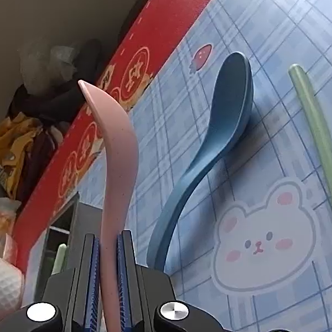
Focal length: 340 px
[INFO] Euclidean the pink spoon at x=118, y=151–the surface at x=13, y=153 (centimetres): 97
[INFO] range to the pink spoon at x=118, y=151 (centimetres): 13
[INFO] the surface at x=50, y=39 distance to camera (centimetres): 111
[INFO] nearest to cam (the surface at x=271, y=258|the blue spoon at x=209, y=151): surface at x=271, y=258
